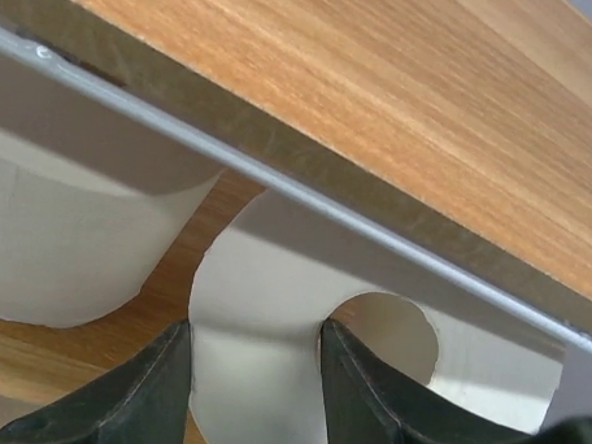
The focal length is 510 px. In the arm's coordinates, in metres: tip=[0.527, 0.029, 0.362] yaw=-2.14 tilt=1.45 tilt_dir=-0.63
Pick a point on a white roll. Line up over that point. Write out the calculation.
White roll: at (282, 266)
Where the gripper would land: (256, 330)
Gap right in the picture: about -0.006 m, ignoring height (the point only appears right of the landing spot because of the viewpoint)
Gap up in the picture: about 0.007 m
Picture right, in the arm's axes = (cos(yaw), sin(yaw)) = (cos(-2.14), sin(-2.14)) = (-0.539, -0.842)
Picture up, in the arm's axes = (-sin(yaw), cos(yaw)) = (0.842, -0.539)
Move = gap right * picture right + gap up * picture up = -0.006 * (-0.539, -0.842) + 0.007 * (0.842, -0.539) = (0.009, 0.001) m
Goal = tip + move = (0.527, 0.029) + (0.009, 0.001) = (0.536, 0.030) m
Length of the move = sqrt(0.009^2 + 0.001^2) = 0.009 m
Lined up already (within 0.02 m)? 0.009 < 0.02, so yes
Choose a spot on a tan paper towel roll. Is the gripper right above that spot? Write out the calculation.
Tan paper towel roll: at (31, 236)
Where the gripper would land: (256, 330)
Gap right in the picture: about -0.064 m
Gap up in the picture: about 0.026 m
Picture right, in the arm's axes = (cos(yaw), sin(yaw)) = (cos(-2.14), sin(-2.14)) = (-0.539, -0.842)
Picture up, in the arm's axes = (-sin(yaw), cos(yaw)) = (0.842, -0.539)
Move = gap right * picture right + gap up * picture up = -0.064 * (-0.539, -0.842) + 0.026 * (0.842, -0.539) = (0.056, 0.040) m
Goal = tip + move = (0.527, 0.029) + (0.056, 0.040) = (0.583, 0.069) m
Length of the move = sqrt(0.056^2 + 0.040^2) = 0.069 m
Lined up (within 0.02 m)? 0.069 >= 0.02, so no
